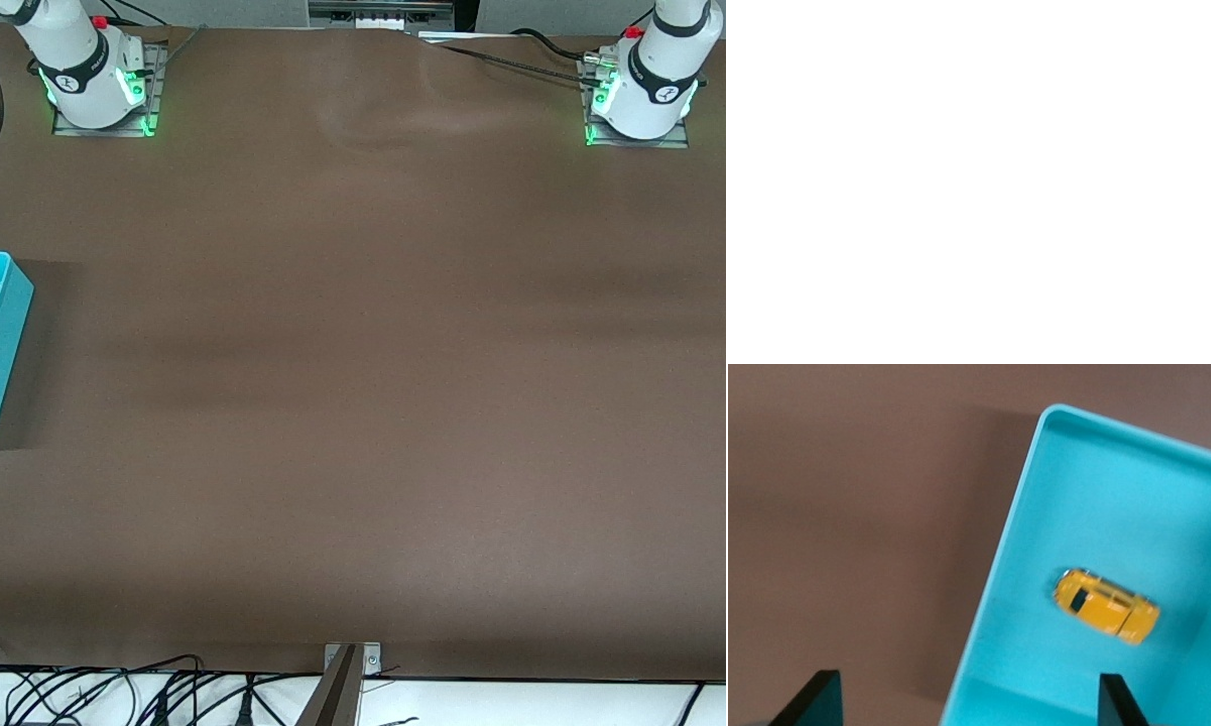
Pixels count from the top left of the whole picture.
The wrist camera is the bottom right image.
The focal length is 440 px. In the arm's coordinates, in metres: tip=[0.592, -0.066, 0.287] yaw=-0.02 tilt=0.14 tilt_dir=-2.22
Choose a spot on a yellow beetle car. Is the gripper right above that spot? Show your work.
Yellow beetle car: pixel (1106, 605)
Spot straight below the gripper: (1008, 539)
Error right in the picture ≈ 0.093 m
Error up in the picture ≈ -0.081 m
Picture right, in the arm's axes = (cos(yaw), sin(yaw)) = (cos(-0.02), sin(-0.02)) = (1.000, -0.020)
Picture up, in the arm's axes = (-sin(yaw), cos(yaw)) = (0.020, 1.000)
Move = error right × picture right + error up × picture up = 0.093 × (1.000, -0.020) + (-0.081) × (0.020, 1.000) = (0.091, -0.083) m
New position = tip + move = (0.592, -0.066) + (0.091, -0.083) = (0.683, -0.149) m
Length of the move = √(0.091² + (-0.083)²) = 0.123 m
Lined up (within 0.02 m)? 0.123 ≥ 0.02, so no
